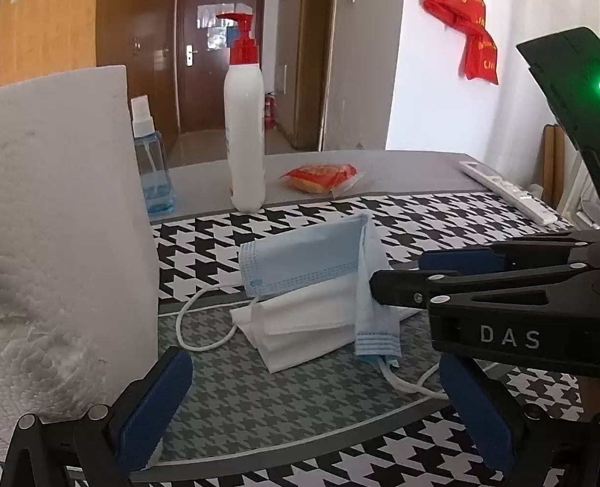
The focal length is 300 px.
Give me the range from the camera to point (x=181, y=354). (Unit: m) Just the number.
0.10

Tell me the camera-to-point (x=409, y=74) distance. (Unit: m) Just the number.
1.12

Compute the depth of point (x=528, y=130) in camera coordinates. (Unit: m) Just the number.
1.44

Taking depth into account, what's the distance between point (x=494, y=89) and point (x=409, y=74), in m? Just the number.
0.60

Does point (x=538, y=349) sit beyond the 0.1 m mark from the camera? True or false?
false

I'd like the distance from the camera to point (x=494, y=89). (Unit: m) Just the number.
1.23

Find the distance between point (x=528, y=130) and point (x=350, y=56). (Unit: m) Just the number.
1.25

